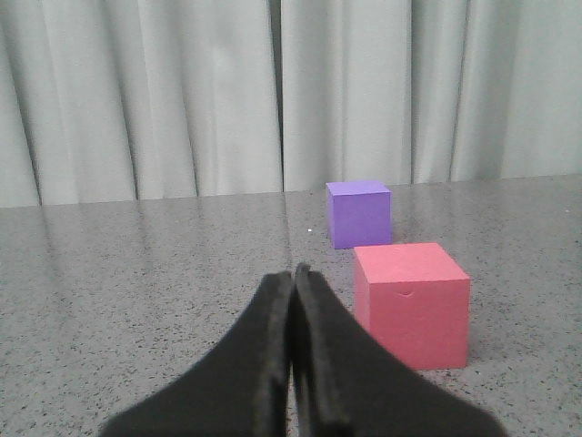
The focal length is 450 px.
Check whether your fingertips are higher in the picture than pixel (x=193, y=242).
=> No.
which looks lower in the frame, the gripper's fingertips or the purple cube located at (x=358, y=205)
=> The gripper's fingertips.
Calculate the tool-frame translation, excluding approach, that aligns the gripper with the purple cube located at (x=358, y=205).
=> 75 millimeters right / 96 millimeters down.
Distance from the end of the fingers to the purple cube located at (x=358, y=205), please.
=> Approx. 358 millimeters.
